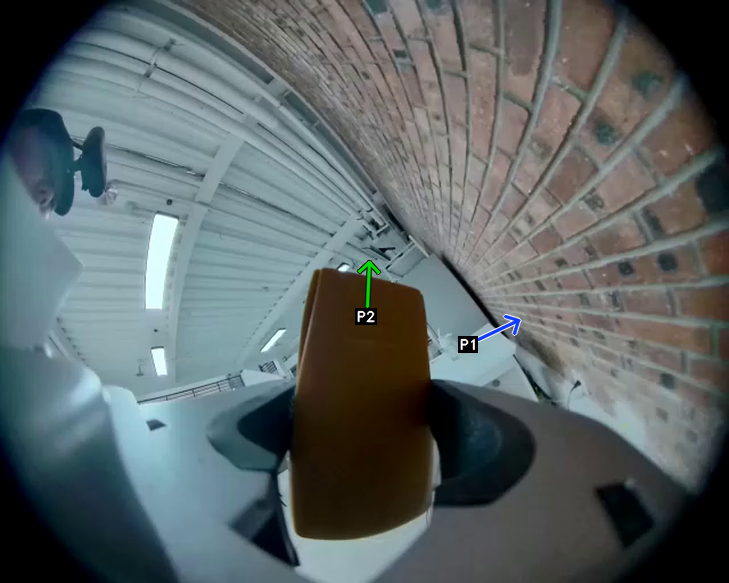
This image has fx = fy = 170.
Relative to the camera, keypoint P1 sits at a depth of 0.8 metres.
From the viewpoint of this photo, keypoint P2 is 4.5 metres away.
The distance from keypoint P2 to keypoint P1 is 3.9 metres.
